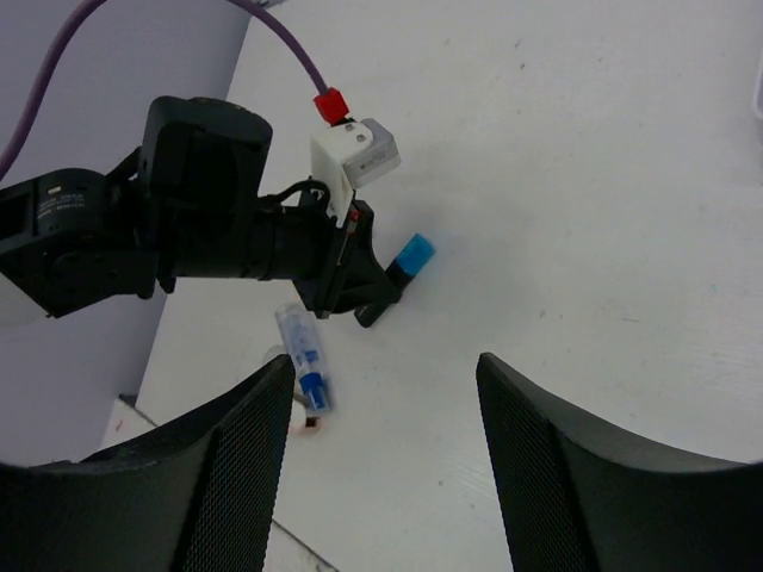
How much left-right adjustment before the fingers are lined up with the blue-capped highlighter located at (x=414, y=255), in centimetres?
2.2 centimetres to the right
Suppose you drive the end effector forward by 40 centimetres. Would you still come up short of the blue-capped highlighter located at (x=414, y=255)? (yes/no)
No
